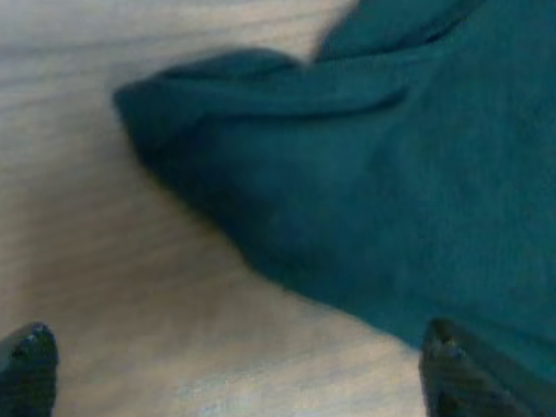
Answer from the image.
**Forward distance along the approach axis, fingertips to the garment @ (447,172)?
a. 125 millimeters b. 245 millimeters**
a. 125 millimeters

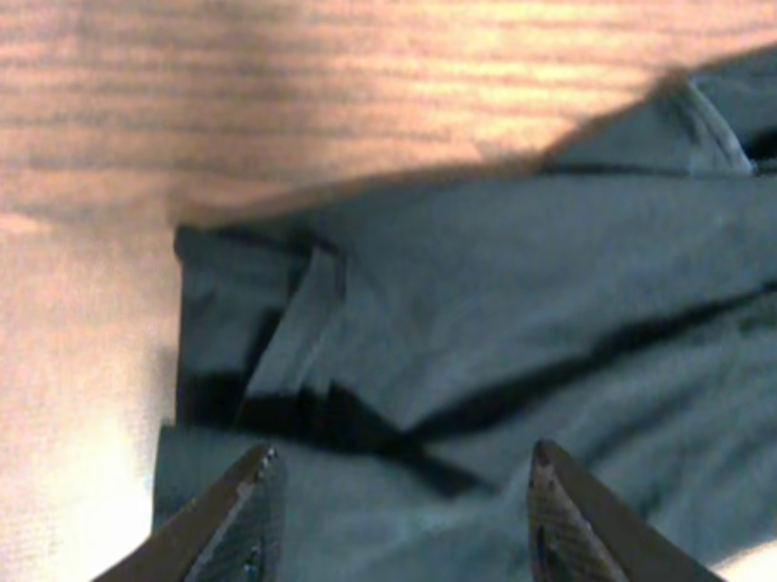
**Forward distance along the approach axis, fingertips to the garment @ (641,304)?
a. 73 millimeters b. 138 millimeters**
b. 138 millimeters

